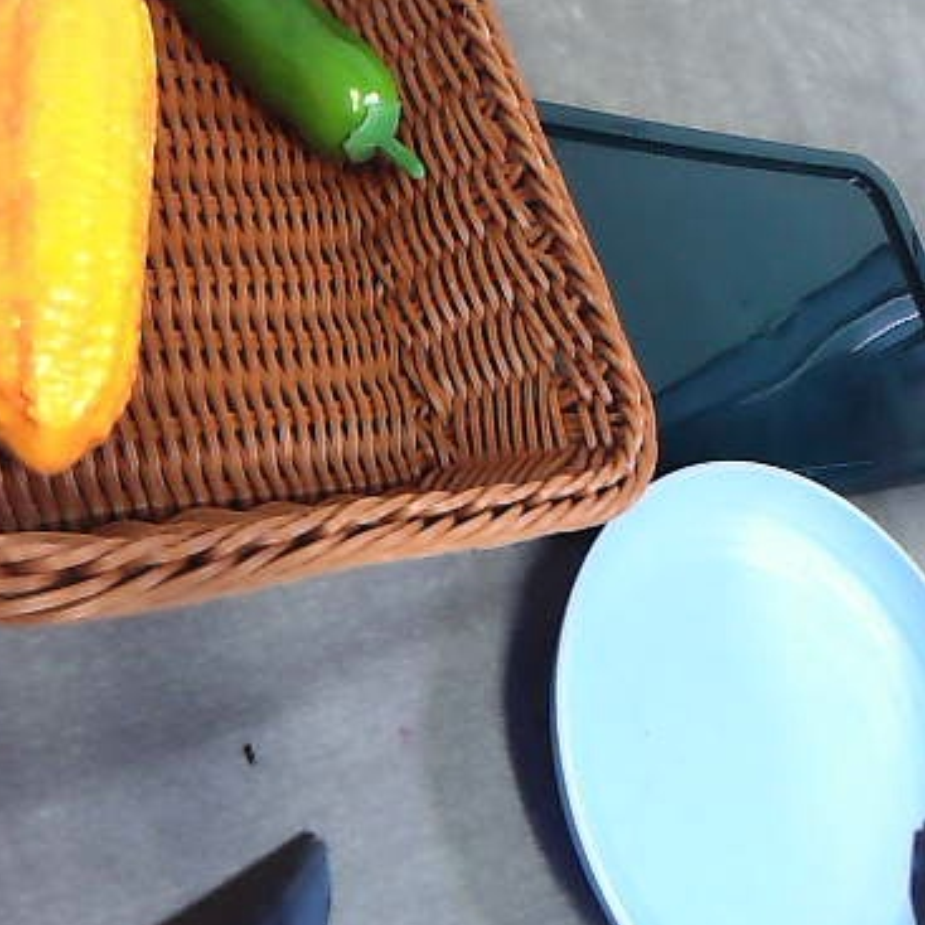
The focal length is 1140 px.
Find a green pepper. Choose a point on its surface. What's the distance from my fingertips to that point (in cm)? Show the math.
Where the fingertips would meet: at (633, 858), depth: about 12.3 cm
Green pepper: at (291, 64), depth: about 31.9 cm
Ahead = object depth - fingertip depth = 31.9 - 12.3 = 19.6 cm
Right of the fingertips: about -9.3 cm
Down from the fingertips: about -17.4 cm
Total distance = sqrt(ahead^2 + right^2 + down^2) = sqrt(19.6^2 + (-9.3)^2 + (-17.4)^2) = 27.8 cm
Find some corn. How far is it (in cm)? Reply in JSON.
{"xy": [41, 190], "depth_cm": 24.2}
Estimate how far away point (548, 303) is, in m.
0.33
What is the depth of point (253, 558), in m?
0.23
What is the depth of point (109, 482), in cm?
27.5
